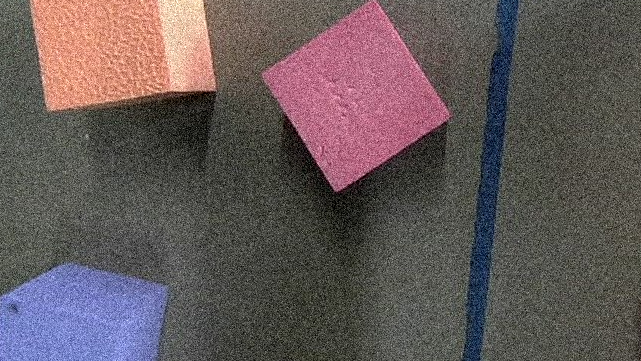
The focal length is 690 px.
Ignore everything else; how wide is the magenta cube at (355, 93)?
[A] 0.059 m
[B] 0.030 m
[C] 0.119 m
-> A
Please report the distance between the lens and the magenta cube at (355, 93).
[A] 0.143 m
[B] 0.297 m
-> B
